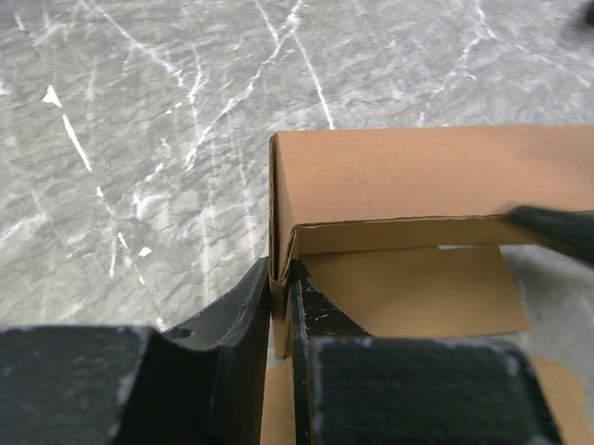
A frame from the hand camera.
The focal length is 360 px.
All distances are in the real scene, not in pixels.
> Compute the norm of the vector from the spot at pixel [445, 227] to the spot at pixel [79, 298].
210 millimetres
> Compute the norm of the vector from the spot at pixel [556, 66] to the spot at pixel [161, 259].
422 millimetres
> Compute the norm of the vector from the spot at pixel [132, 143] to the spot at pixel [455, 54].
316 millimetres
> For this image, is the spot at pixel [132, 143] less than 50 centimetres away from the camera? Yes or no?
Yes
